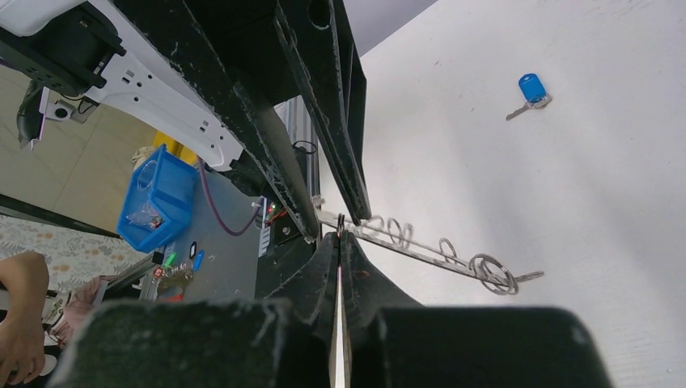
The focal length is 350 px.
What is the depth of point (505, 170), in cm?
40.0
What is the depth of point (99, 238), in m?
2.315
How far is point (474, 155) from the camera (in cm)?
43.5
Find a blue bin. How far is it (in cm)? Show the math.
Pixel: (163, 179)
Edge pixels: (144, 252), (174, 156)
Size in pixels = √((174 − 144)² + (252 − 156)²) = 101 px
True size ≈ 26.0 cm
Distance = focal length × true size ÷ size in pixels = 350 × 26.0 ÷ 101 = 90.1 cm
